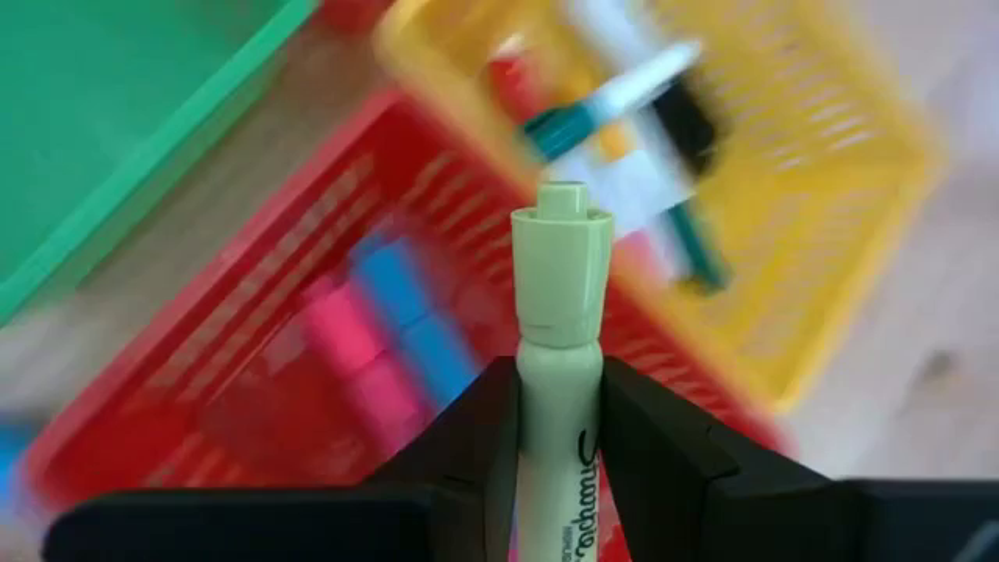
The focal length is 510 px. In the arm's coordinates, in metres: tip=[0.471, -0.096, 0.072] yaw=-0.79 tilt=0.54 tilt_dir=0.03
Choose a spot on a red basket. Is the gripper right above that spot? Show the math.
Red basket: pixel (203, 412)
Spot straight below the gripper: (467, 351)
Error right in the image ≈ -0.077 m
Error up in the image ≈ -0.017 m
Image right, in the arm's axes = (cos(yaw), sin(yaw)) = (cos(-0.79), sin(-0.79)) = (0.704, -0.710)
Image up, in the arm's axes = (-sin(yaw), cos(yaw)) = (0.710, 0.704)
Move = error right * image right + error up * image up = -0.077 * (0.704, -0.710) + (-0.017) * (0.710, 0.704) = (-0.066, 0.043) m
Target = tip + move = (0.471, -0.096) + (-0.066, 0.043) = (0.405, -0.053) m
Length of the move = sqrt((-0.066)^2 + 0.043^2) = 0.079 m
Lined up (within 0.02 m)? 0.079 >= 0.02, so no
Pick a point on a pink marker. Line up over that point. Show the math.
Pink marker: pixel (337, 317)
Spot straight below the gripper: (467, 351)
Error right in the image ≈ -0.041 m
Error up in the image ≈ 0.011 m
Image right, in the arm's axes = (cos(yaw), sin(yaw)) = (cos(-0.79), sin(-0.79)) = (0.704, -0.710)
Image up, in the arm's axes = (-sin(yaw), cos(yaw)) = (0.710, 0.704)
Move = error right * image right + error up * image up = -0.041 * (0.704, -0.710) + 0.011 * (0.710, 0.704) = (-0.021, 0.037) m
Target = tip + move = (0.471, -0.096) + (-0.021, 0.037) = (0.450, -0.059) m
Length of the move = sqrt((-0.021)^2 + 0.037^2) = 0.043 m
Lined up before the move (within 0.02 m)? 0.043 >= 0.02, so no
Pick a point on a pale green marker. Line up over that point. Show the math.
Pale green marker: pixel (564, 231)
Spot straight below the gripper: (467, 351)
Error right in the image ≈ -0.014 m (as if seen from straight overhead; perspective puts the point's pixel right of the landing spot)
Error up in the image ≈ 0.026 m
Image right, in the arm's axes = (cos(yaw), sin(yaw)) = (cos(-0.79), sin(-0.79)) = (0.704, -0.710)
Image up, in the arm's axes = (-sin(yaw), cos(yaw)) = (0.710, 0.704)
Move = error right * image right + error up * image up = -0.014 * (0.704, -0.710) + 0.026 * (0.710, 0.704) = (0.009, 0.028) m
Target = tip + move = (0.471, -0.096) + (0.009, 0.028) = (0.480, -0.068) m
Length of the move = sqrt(0.009^2 + 0.028^2) = 0.029 m
Lined up before the move (within 0.02 m)? 0.029 >= 0.02, so no
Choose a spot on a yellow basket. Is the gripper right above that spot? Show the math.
Yellow basket: pixel (814, 189)
Spot straight below the gripper: (467, 351)
Error right in the image ≈ 0.138 m
Error up in the image ≈ 0.061 m
Image right, in the arm's axes = (cos(yaw), sin(yaw)) = (cos(-0.79), sin(-0.79)) = (0.704, -0.710)
Image up, in the arm's axes = (-sin(yaw), cos(yaw)) = (0.710, 0.704)
Move = error right * image right + error up * image up = 0.138 * (0.704, -0.710) + 0.061 * (0.710, 0.704) = (0.140, -0.055) m
Target = tip + move = (0.471, -0.096) + (0.140, -0.055) = (0.611, -0.151) m
Length of the move = sqrt(0.140^2 + (-0.055)^2) = 0.150 m
Lined up (within 0.02 m)? 0.150 >= 0.02, so no
